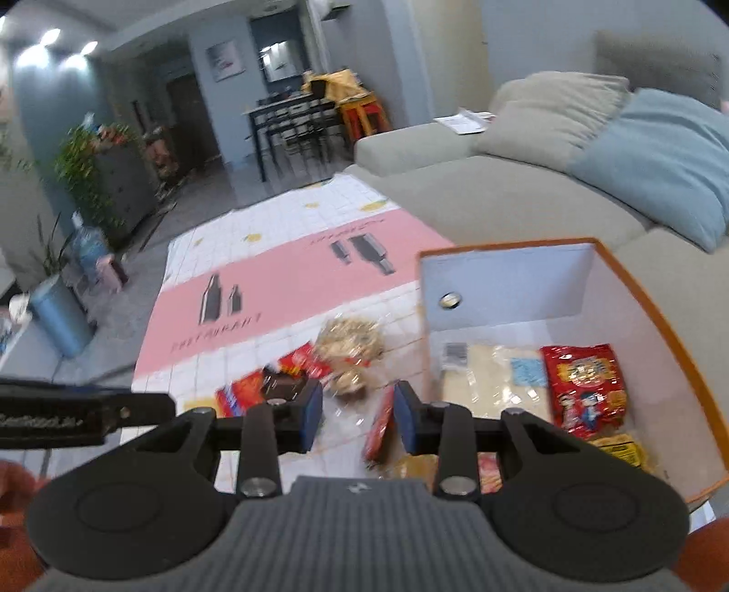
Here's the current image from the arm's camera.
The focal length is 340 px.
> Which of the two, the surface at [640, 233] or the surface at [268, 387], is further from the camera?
The surface at [640, 233].
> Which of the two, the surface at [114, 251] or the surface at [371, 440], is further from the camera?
The surface at [114, 251].
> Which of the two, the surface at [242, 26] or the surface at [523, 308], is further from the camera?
The surface at [242, 26].
